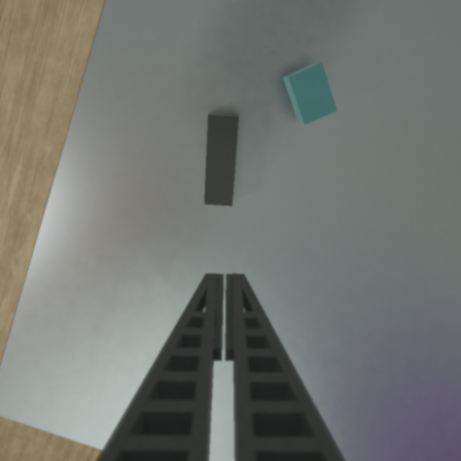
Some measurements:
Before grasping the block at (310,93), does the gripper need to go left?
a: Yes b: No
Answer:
b
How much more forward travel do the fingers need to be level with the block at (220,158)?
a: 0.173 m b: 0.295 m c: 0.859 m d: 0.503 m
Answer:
b
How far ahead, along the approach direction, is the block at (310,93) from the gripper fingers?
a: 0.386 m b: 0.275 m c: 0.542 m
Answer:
b
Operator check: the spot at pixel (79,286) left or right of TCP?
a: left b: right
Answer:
a
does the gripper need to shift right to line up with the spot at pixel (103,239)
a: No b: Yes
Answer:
a
